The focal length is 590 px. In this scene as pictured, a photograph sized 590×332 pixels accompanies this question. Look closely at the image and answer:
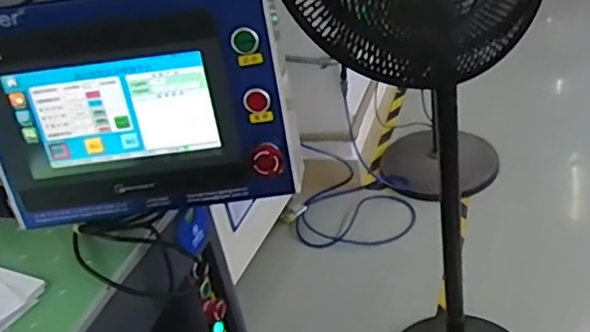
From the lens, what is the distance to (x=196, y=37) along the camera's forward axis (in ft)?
2.115

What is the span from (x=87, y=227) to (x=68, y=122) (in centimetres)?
17.5

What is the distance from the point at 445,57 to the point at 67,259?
1.891 ft

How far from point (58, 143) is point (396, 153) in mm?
1487

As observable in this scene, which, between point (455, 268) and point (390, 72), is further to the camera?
point (455, 268)

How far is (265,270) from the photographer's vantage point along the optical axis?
1853 millimetres

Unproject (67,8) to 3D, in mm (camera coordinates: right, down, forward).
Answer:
(-239, -167, 645)

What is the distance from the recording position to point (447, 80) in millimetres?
853

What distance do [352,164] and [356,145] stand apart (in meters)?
0.066

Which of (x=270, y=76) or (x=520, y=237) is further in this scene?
(x=520, y=237)

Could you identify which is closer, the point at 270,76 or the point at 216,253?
the point at 270,76

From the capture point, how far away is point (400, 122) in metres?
2.409

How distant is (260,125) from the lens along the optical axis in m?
0.702

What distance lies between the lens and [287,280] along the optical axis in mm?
1835

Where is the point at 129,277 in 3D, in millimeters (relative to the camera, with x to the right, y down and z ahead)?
(-210, 142, 797)

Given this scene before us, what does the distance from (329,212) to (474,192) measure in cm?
48.8

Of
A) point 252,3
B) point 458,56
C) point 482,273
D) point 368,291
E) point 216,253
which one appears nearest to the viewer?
point 252,3

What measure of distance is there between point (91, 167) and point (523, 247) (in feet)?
4.149

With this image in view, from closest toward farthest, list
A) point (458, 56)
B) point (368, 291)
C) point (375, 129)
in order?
point (458, 56), point (368, 291), point (375, 129)

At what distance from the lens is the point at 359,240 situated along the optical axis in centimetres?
186.1

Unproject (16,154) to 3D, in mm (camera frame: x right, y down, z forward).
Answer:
(-324, -16, 736)

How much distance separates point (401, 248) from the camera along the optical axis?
70.17 inches

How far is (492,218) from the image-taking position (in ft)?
5.739
